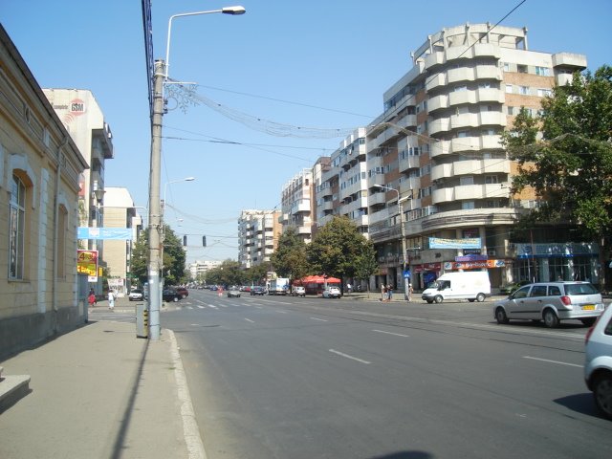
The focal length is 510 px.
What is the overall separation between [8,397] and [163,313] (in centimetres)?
2983

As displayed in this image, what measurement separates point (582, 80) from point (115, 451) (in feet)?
170

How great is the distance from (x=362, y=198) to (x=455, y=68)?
2449cm

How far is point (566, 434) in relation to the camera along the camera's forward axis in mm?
5758

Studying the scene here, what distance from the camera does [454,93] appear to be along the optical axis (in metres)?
54.4

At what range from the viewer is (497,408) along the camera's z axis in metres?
6.93

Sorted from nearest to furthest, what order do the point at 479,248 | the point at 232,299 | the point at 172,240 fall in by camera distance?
the point at 479,248 < the point at 232,299 < the point at 172,240

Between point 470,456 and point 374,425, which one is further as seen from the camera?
point 374,425

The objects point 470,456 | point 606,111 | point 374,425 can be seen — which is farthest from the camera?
point 606,111

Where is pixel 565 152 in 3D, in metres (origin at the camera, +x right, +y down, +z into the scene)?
(23.29, -6.90, 45.88)

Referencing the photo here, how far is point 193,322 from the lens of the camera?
25.6m

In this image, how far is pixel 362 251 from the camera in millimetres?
62250

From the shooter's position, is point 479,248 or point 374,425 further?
point 479,248

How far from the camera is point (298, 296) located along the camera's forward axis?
74.4 meters

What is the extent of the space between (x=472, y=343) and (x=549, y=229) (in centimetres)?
4796

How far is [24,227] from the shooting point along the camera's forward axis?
45.1 feet

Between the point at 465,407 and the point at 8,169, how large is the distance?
431 inches

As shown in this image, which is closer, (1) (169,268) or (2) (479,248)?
(2) (479,248)

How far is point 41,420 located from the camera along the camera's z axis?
249 inches

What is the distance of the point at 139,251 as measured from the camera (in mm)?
69812

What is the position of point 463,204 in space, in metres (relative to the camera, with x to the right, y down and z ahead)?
(16.77, -2.70, 54.53)

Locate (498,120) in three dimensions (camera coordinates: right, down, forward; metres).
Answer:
(20.37, -11.57, 54.06)

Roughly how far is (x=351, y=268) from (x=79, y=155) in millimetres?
44669
